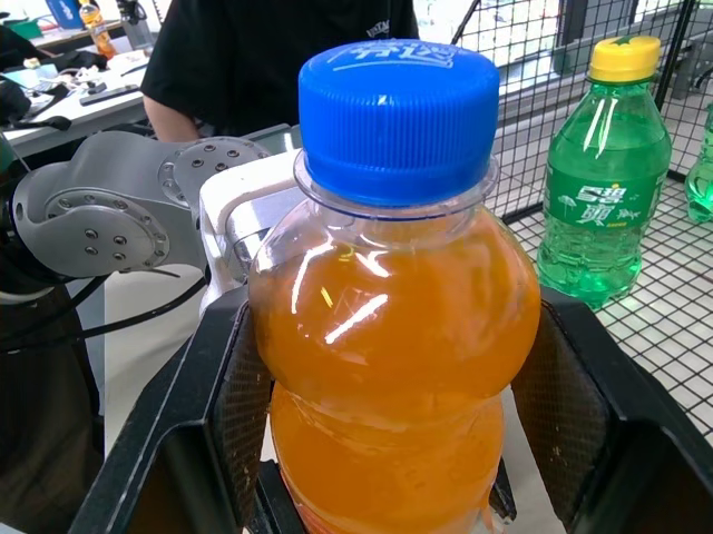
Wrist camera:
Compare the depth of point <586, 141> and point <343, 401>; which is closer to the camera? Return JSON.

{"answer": "point <343, 401>"}

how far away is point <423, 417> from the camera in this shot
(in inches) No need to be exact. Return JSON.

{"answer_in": 3}

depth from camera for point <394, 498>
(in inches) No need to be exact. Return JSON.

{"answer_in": 3}

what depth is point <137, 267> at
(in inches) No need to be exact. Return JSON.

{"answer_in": 8}

